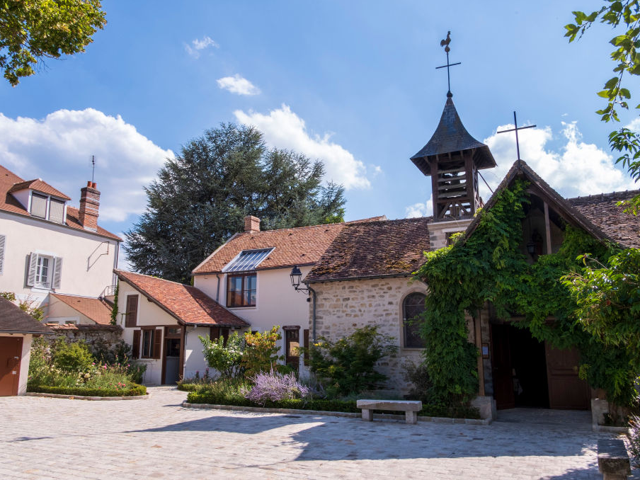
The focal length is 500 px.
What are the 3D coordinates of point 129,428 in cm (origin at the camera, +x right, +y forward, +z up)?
(-395, 1018, -392)

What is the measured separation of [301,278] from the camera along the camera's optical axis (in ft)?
72.3

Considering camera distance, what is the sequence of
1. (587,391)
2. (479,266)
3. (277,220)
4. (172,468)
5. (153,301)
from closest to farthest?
(172,468) → (479,266) → (587,391) → (153,301) → (277,220)

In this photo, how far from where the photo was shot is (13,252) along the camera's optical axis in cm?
2166

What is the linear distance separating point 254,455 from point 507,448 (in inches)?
171

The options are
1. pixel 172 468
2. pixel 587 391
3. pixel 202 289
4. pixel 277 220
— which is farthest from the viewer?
pixel 277 220

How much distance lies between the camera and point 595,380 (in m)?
10.2

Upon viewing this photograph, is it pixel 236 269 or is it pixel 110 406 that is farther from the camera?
pixel 236 269

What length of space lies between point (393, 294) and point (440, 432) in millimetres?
6205

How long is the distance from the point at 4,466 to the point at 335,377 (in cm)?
905

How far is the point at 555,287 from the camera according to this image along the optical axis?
10631mm

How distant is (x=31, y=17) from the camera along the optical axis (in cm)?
819

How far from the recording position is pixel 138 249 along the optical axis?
32.6 meters

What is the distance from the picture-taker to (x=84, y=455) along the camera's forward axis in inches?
298

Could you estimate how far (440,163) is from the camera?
1671 cm

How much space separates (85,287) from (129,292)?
14.2ft

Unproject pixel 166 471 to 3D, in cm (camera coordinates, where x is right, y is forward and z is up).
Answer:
(-210, 672, -316)

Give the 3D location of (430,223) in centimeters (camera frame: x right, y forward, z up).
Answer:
(359, 1630, 55)

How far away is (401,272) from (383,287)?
0.89 meters

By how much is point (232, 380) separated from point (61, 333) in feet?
27.4

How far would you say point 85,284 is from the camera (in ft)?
82.5

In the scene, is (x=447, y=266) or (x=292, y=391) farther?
(x=292, y=391)

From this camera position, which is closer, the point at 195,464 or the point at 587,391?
the point at 195,464
